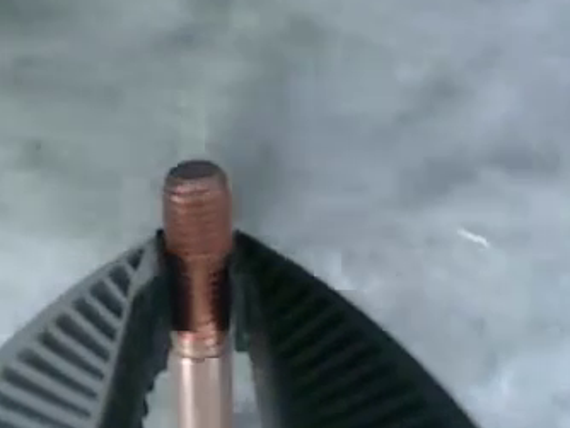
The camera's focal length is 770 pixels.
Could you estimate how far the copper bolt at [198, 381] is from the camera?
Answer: Approximately 4.7 inches
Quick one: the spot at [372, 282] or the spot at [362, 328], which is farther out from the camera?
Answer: The spot at [372, 282]
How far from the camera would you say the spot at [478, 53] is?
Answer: Approximately 4.4 inches
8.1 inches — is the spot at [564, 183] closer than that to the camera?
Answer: Yes
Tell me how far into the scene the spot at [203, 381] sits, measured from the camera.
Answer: Approximately 4.7 inches
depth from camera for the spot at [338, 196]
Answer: Approximately 4.8 inches
